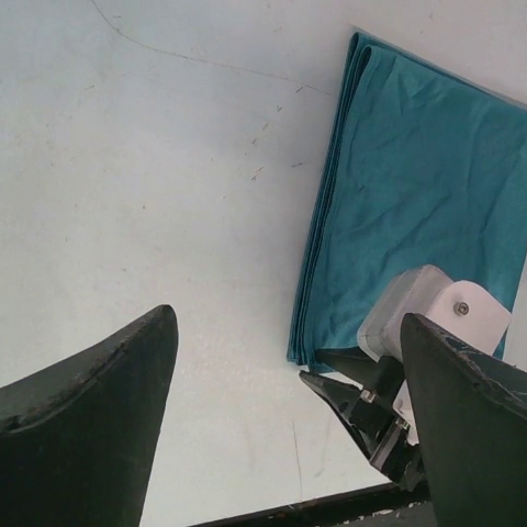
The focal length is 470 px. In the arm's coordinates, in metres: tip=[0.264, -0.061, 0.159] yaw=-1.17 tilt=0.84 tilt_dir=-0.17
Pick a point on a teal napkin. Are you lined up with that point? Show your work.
Teal napkin: at (429, 194)
Going straight down, the gripper lands at: (155, 251)
Error right in the image ≈ 0.222 m
Error up in the image ≈ 0.026 m
Image right, in the arm's axes = (cos(yaw), sin(yaw)) = (cos(-1.17), sin(-1.17)) = (0.390, -0.921)
Image up, in the arm's axes = (-sin(yaw), cos(yaw)) = (0.921, 0.390)
Move = error right × image right + error up × image up = 0.222 × (0.390, -0.921) + 0.026 × (0.921, 0.390) = (0.111, -0.194) m
New position = tip + move = (0.264, -0.061) + (0.111, -0.194) = (0.375, -0.255) m
Distance to move = √(0.111² + (-0.194)²) = 0.224 m
Lined up (within 0.02 m)? 0.224 ≥ 0.02, so no
